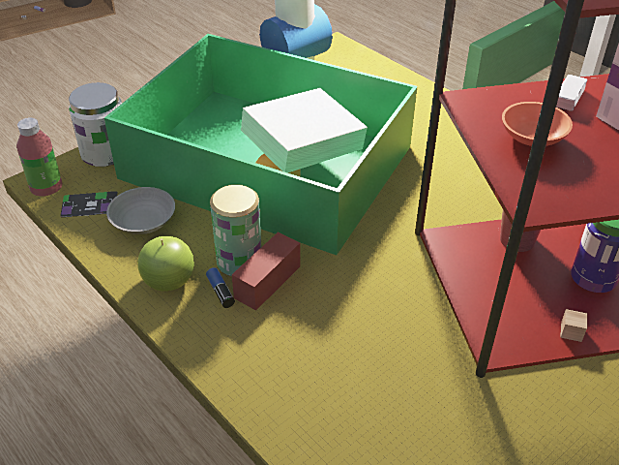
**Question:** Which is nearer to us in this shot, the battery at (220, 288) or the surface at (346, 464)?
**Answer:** the surface at (346, 464)

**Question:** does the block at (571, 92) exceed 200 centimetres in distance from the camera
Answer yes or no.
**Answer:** no

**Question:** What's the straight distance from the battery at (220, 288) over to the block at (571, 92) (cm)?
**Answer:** around 52.0 centimetres

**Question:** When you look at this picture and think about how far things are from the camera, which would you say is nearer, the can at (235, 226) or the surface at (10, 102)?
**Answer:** the can at (235, 226)

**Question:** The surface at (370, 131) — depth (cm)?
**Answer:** around 132.0 centimetres

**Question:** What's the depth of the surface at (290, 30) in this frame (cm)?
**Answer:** around 130.4 centimetres

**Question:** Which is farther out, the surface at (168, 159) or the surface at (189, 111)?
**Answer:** the surface at (189, 111)

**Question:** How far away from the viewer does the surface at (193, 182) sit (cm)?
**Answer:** around 115.8 centimetres

